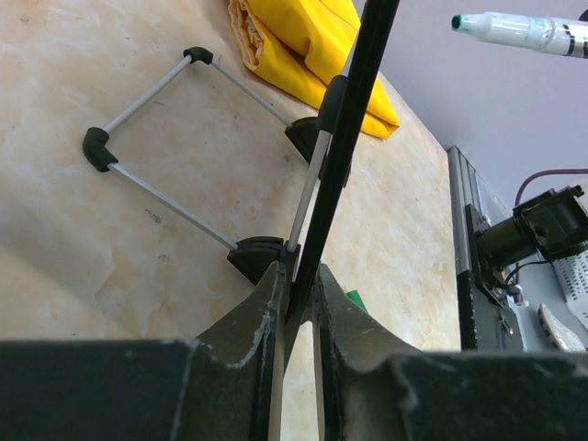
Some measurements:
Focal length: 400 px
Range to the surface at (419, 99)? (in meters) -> 0.799 m.
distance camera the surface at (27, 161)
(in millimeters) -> 185 mm.
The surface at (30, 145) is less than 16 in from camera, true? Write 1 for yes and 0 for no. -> 1
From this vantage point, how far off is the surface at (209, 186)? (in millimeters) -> 264 mm.
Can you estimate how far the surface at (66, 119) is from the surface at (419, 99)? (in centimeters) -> 72.3 cm.
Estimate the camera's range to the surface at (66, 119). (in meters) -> 0.212 m.
